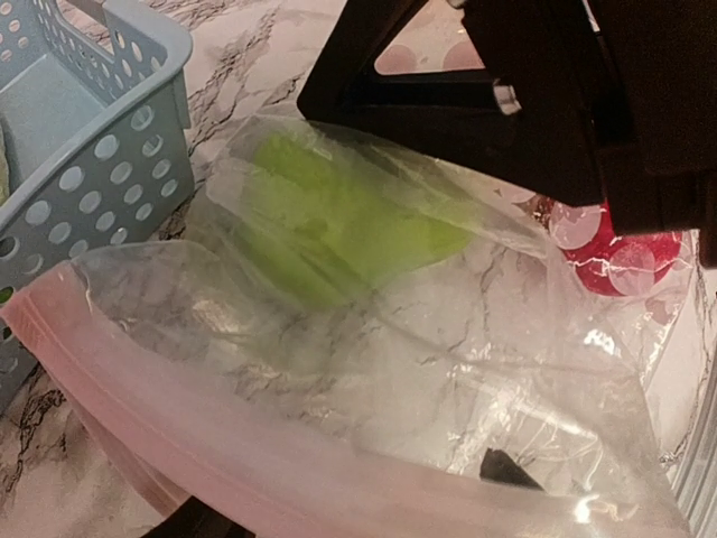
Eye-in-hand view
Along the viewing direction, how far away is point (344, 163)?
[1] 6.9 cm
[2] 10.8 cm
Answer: [2]
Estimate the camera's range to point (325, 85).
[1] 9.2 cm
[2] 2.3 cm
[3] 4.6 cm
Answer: [1]
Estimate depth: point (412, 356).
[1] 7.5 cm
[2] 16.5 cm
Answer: [2]
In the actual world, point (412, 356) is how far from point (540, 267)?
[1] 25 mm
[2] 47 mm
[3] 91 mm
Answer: [3]
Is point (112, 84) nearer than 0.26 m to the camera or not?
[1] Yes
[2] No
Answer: [1]
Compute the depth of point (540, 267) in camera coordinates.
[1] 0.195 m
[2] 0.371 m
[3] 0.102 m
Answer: [1]
